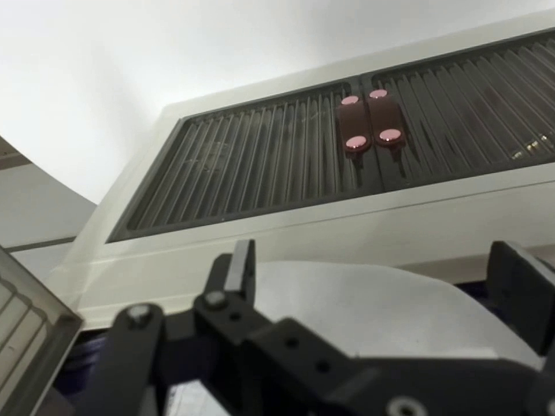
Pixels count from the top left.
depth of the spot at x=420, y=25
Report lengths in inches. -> That's 17.1 inches.
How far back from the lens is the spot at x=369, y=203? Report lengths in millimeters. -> The depth is 257 millimeters.
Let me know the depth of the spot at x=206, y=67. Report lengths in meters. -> It's about 0.488 meters away.
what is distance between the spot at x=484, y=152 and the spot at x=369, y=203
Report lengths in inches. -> My estimate is 3.3 inches.
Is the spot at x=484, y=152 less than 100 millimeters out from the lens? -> No
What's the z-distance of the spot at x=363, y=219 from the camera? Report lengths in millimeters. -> The spot at x=363, y=219 sits about 247 millimeters away.
